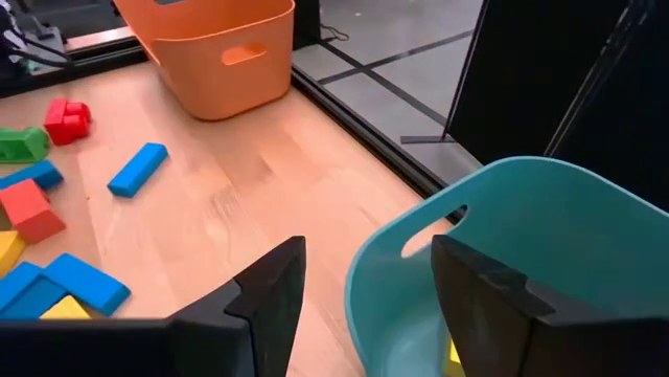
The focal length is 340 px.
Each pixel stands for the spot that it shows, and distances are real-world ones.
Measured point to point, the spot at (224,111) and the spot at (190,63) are 78 millimetres apart.
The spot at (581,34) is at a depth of 996 millimetres.
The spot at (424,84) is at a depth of 2070 millimetres.
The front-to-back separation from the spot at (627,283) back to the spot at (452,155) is 1401 millimetres.
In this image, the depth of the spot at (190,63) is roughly 383 millimetres.
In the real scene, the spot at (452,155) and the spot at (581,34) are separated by 709 millimetres, point to point.
